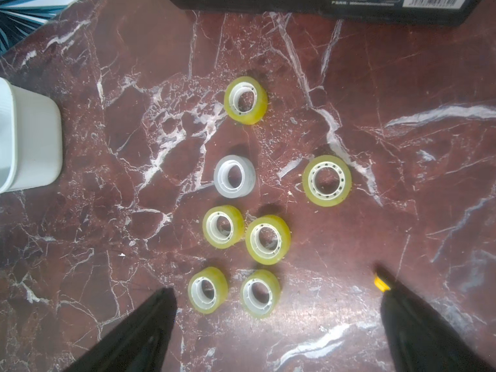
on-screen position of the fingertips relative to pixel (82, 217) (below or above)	Below
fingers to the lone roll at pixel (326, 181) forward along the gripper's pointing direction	145 millimetres
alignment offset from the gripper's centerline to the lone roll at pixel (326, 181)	Right by 51 millimetres, down by 24 millimetres
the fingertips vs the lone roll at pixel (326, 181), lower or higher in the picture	Lower
